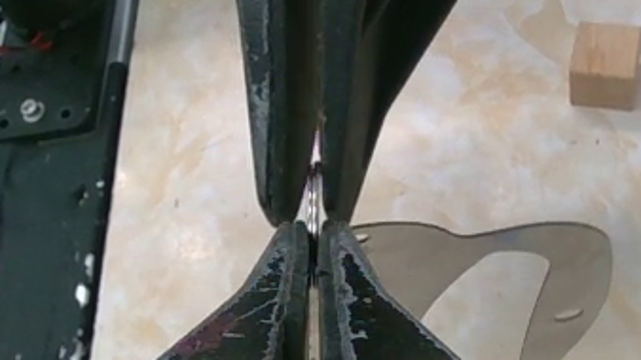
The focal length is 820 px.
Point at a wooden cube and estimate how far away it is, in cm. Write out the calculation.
Position in the image: (604, 65)
Endpoints: (599, 106), (609, 24)
Apparent size = sqrt((609 - 599)^2 + (106 - 24)^2) = 83 px
Physical size: about 4.0 cm
Distance from the camera = focal length * physical size / apparent size = 820 * 4.0 / 83 = 39.5 cm
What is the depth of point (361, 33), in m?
0.15
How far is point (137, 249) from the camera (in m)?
0.43
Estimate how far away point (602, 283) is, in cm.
35.9
